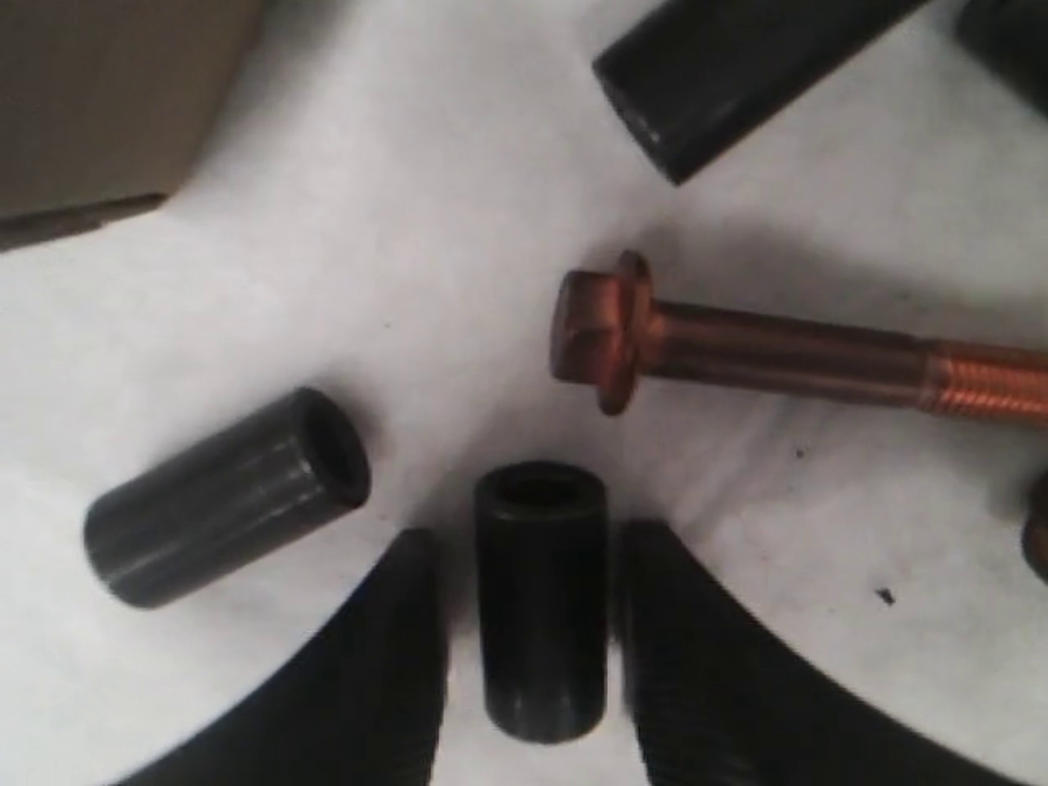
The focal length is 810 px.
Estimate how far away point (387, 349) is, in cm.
11.5
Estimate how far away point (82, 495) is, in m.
0.123
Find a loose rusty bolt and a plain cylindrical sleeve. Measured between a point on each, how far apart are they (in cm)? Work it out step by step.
Loose rusty bolt: pixel (770, 351), depth ≈ 10.1 cm
Plain cylindrical sleeve: pixel (541, 598), depth ≈ 10.5 cm
Difference across the image ≈ 4.3 cm
Depth difference = 10.5 - 10.1 = 0.4 cm
Total distance = √(difference across the image² + depth difference²) = √(4.3² + 0.4²) = 4.3 cm
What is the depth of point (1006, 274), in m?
0.108
